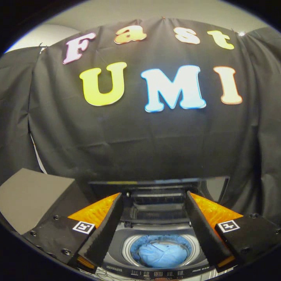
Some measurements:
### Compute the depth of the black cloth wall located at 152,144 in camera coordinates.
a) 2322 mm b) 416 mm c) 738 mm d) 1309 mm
c

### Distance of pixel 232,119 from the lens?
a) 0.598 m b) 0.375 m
a

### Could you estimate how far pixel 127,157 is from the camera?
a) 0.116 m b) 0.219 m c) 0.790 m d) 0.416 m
c

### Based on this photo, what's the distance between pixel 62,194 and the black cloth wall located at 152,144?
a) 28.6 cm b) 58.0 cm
b

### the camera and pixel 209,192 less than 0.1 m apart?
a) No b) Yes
a

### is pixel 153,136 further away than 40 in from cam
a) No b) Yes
a

